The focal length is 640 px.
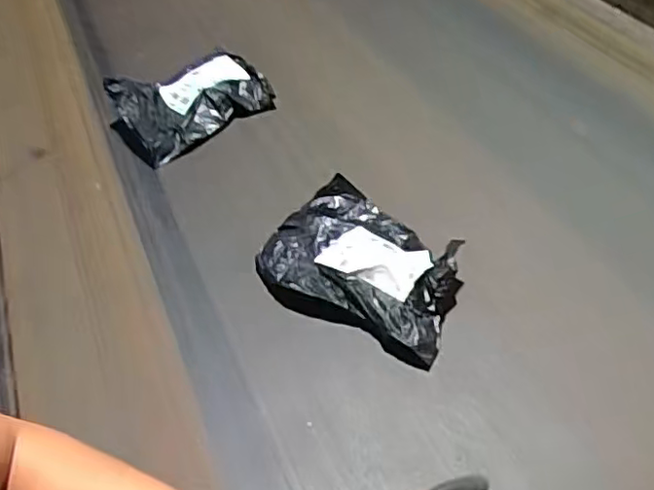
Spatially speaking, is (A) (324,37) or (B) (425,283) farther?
(A) (324,37)

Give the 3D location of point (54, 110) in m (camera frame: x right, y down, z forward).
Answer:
(-0.408, -0.202, 0.960)

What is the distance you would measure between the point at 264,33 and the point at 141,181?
378mm

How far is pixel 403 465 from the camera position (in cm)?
54.3

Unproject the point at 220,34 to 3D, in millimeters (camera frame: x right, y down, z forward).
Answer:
(-190, -375, 1140)

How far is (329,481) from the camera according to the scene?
539mm

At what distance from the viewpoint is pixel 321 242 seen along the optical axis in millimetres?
718

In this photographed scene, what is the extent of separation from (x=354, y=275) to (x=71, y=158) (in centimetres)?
46.0

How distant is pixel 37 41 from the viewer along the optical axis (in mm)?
1112

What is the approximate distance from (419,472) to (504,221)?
57.0 centimetres

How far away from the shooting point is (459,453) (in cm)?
54.6

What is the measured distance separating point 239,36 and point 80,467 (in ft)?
2.826

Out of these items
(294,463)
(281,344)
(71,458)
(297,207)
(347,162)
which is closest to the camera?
(71,458)

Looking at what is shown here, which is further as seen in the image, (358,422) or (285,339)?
(285,339)

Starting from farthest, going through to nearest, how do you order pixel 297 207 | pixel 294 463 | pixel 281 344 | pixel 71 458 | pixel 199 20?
pixel 199 20 → pixel 297 207 → pixel 281 344 → pixel 294 463 → pixel 71 458

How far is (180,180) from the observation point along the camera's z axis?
32.23 inches

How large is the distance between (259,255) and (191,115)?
0.961 feet

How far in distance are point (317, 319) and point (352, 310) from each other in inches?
1.53

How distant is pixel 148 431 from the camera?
57.8 cm

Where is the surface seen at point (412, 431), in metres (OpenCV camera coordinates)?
(0.075, 0.164, 0.562)

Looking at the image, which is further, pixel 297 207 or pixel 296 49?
pixel 296 49

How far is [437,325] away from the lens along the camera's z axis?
632mm

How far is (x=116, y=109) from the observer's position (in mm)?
897
